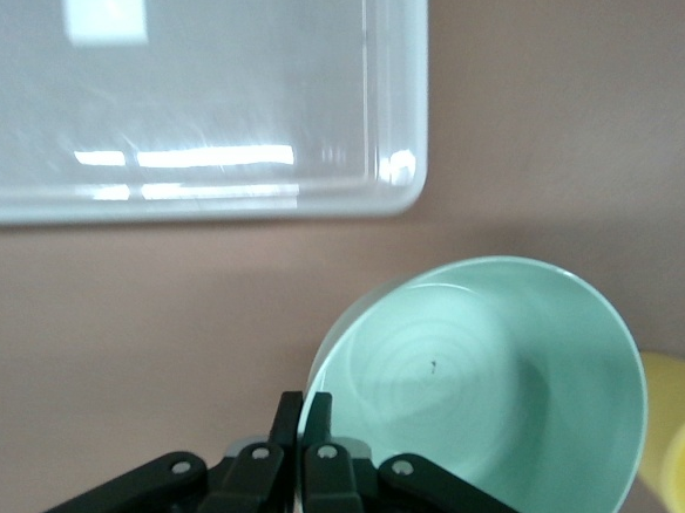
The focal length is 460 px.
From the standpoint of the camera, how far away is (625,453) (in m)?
0.151

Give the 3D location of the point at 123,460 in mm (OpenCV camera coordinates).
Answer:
(-138, 129, 280)

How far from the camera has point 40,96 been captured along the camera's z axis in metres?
0.262

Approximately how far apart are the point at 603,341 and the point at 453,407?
0.065 meters

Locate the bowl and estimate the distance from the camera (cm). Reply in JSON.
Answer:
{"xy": [507, 377], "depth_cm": 19.1}

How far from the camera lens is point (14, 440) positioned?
0.279 m

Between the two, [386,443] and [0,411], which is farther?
[0,411]

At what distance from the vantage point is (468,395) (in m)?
0.192

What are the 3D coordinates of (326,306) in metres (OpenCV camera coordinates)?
(-0.010, 0.030, 0.272)

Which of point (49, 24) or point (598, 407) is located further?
point (49, 24)

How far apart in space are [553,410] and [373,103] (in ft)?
0.602

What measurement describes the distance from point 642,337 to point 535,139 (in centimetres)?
13.6

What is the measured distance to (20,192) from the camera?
0.267 meters

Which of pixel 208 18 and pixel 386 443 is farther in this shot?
pixel 208 18

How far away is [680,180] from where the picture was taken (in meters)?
0.267

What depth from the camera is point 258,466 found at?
111 mm

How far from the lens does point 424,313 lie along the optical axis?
0.186m

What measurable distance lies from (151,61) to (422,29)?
0.513ft
